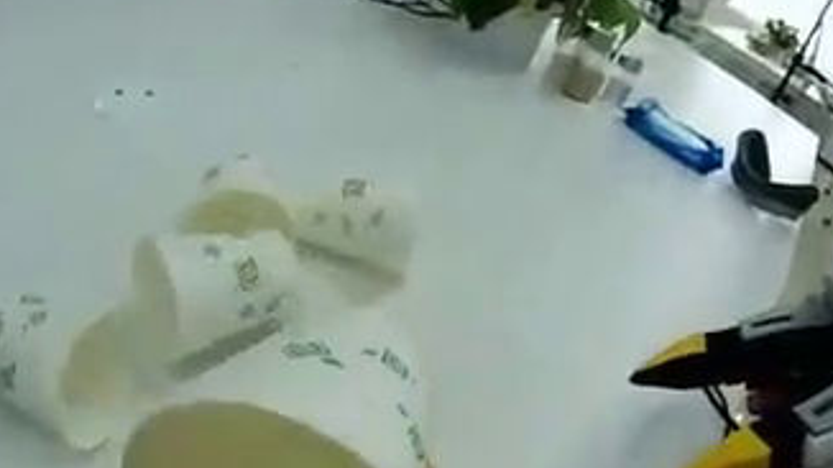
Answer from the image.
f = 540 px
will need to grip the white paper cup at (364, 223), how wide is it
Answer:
Approx. 0.055 metres.
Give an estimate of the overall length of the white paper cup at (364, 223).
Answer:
Approx. 0.079 metres.
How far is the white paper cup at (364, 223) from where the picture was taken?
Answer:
Approx. 0.362 metres.
